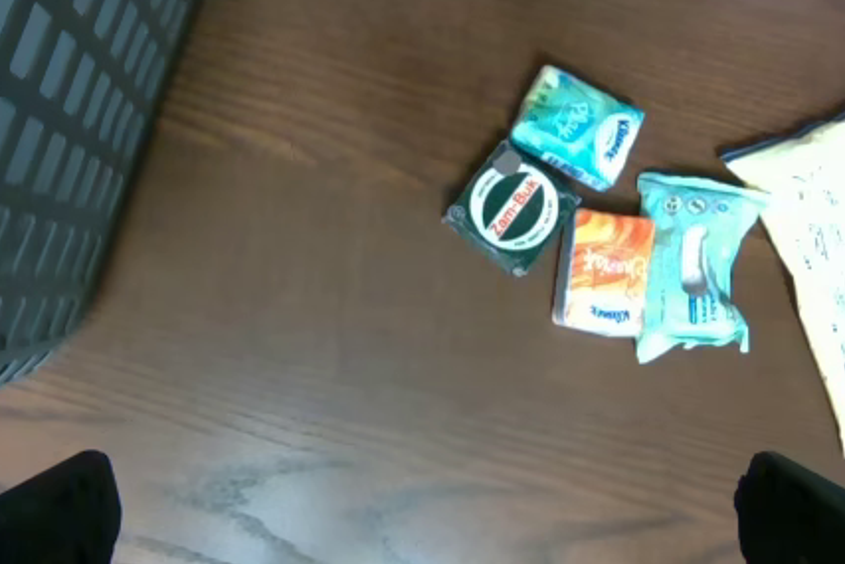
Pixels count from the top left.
<question>Looking at the picture, what's the actual width of the green packet at pixel (517, 204)? [mm]</question>
<answer>approximately 63 mm</answer>
<question>How much is the distance from the pale mint soft plastic packet at pixel (701, 210) to the green packet at pixel (517, 204)? [mm]</question>
<answer>approximately 116 mm</answer>
<question>Range to the pale mint soft plastic packet at pixel (701, 210)? [mm]</question>
<answer>approximately 402 mm</answer>
